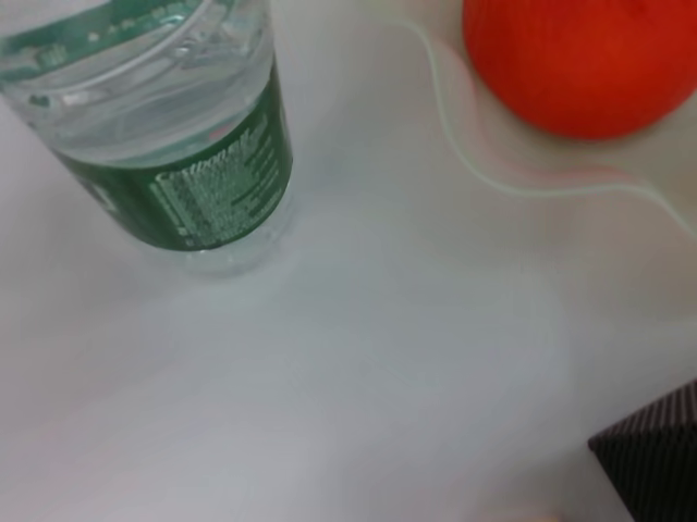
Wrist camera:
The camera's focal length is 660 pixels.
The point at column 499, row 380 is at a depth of 8.4 in.
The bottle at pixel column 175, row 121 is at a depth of 5.5 in.
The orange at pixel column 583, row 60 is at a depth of 7.9 in.
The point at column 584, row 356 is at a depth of 8.5 in.
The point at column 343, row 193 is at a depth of 9.2 in.
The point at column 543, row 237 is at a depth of 9.0 in.
